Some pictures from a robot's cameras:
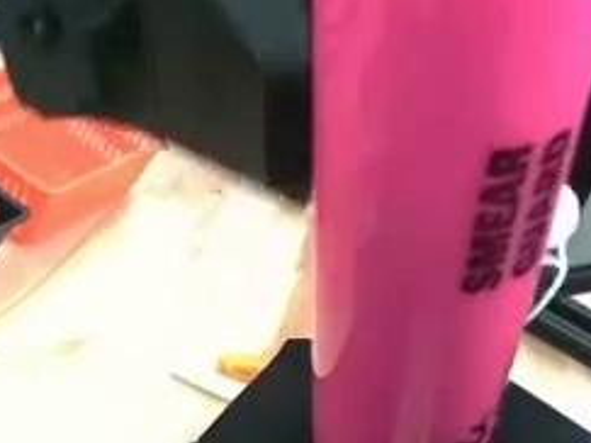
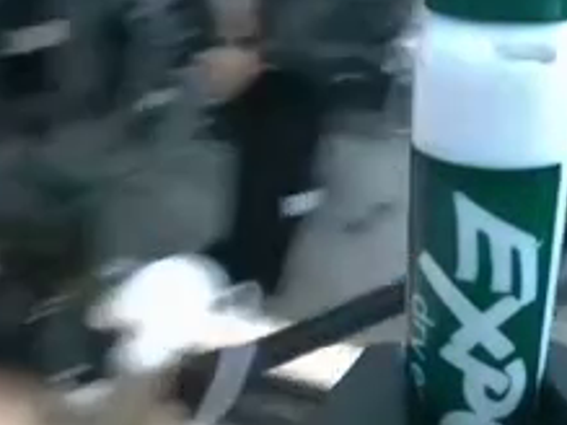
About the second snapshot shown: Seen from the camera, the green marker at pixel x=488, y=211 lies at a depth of 0.079 meters.
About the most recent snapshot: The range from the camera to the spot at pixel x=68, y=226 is 0.604 meters.
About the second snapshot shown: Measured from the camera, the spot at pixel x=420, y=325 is 0.087 meters away.
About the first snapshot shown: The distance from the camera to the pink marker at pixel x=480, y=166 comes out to 0.052 meters.
